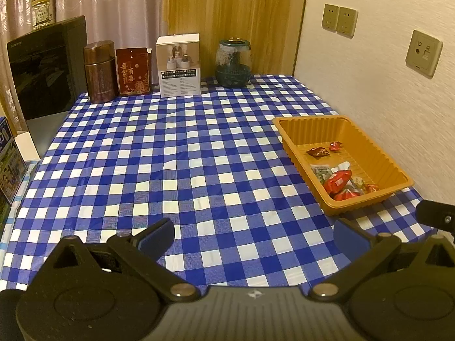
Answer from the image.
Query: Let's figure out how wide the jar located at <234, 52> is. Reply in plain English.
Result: Looks like 122 millimetres.
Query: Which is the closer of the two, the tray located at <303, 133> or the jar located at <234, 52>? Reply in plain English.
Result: Should be the tray.
